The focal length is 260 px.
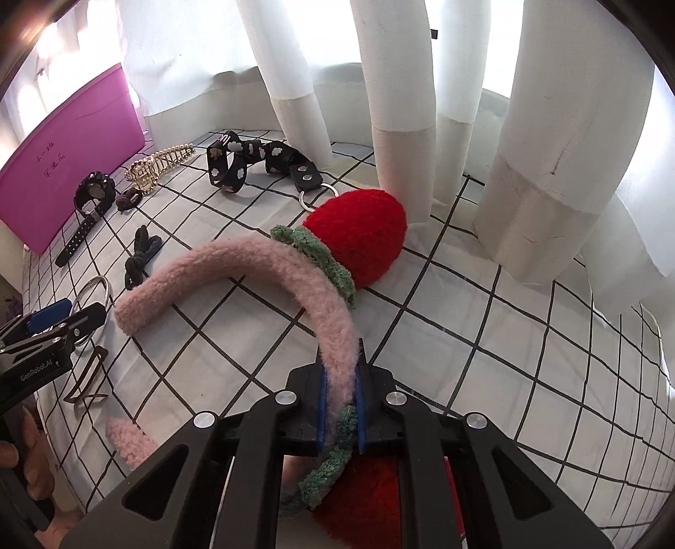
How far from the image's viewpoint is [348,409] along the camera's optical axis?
9.2cm

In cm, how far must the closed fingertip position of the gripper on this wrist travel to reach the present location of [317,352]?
1.3

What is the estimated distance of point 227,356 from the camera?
13.1 centimetres

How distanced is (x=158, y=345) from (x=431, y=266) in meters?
0.182

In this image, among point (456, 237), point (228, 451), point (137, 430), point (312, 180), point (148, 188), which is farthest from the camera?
point (148, 188)

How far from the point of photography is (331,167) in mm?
212

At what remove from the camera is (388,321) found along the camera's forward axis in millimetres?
138

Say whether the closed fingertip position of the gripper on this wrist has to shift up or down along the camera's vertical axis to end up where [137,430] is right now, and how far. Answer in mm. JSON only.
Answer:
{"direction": "down", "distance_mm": 51}

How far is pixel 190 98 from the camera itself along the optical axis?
0.238m

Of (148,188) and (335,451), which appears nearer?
(335,451)

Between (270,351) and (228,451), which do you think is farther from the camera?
(270,351)

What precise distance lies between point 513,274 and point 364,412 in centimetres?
13.9

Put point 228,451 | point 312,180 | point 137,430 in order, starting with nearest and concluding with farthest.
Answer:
point 228,451
point 137,430
point 312,180

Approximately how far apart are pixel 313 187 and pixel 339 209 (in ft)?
0.240

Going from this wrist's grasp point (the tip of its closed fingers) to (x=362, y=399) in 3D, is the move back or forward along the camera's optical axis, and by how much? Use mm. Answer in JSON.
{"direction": "back", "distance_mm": 50}

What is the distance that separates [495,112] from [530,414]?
0.700 ft

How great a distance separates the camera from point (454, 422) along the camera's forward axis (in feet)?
0.225

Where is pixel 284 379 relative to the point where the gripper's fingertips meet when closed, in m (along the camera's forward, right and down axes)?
(-0.005, -0.029, 0.010)

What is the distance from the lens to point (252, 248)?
131 millimetres

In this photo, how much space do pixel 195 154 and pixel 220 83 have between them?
0.112m

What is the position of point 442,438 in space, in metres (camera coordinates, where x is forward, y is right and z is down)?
(0.063, 0.031, 0.045)

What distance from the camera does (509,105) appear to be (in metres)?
0.087

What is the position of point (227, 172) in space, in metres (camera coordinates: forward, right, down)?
(0.181, -0.090, -0.093)

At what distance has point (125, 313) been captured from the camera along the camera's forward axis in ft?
0.412

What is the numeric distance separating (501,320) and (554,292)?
59mm

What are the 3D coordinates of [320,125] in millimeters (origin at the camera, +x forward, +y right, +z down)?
(180, -15, -131)

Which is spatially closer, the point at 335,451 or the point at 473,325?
the point at 335,451
